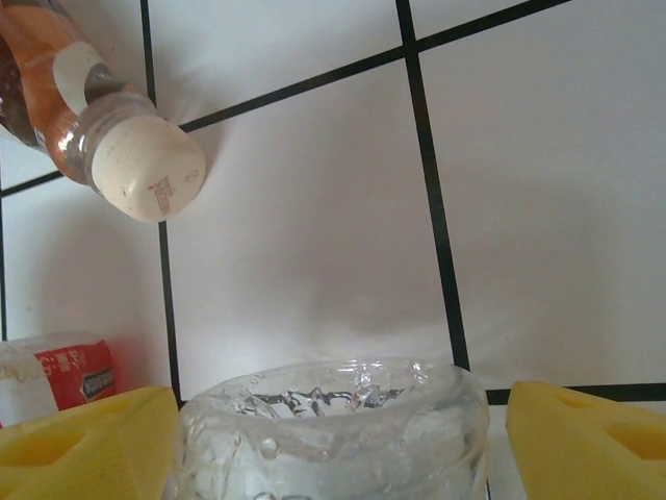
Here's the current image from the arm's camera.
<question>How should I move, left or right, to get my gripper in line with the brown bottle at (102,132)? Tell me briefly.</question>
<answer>Relative to the gripper, the brown bottle at (102,132) is on the left.</answer>
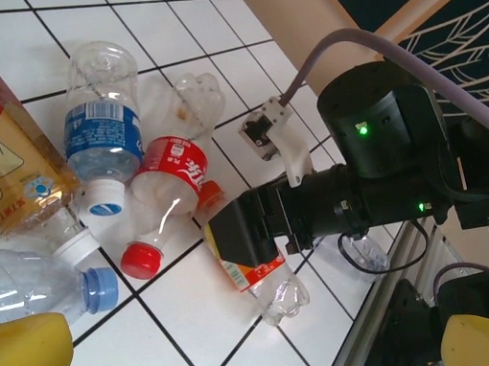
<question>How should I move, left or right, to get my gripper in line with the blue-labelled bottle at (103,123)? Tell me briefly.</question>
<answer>Relative to the gripper, the blue-labelled bottle at (103,123) is on the left.</answer>
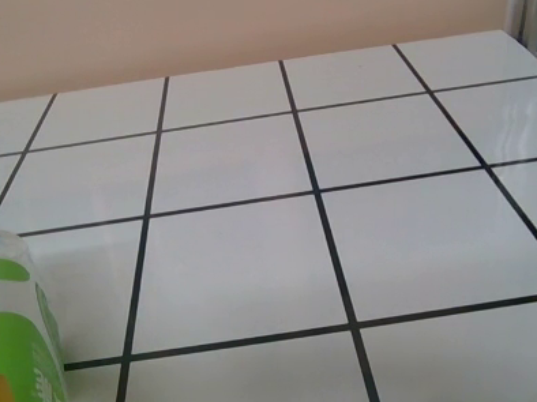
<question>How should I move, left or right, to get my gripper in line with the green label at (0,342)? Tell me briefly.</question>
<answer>Relative to the gripper, the green label at (0,342) is on the left.</answer>
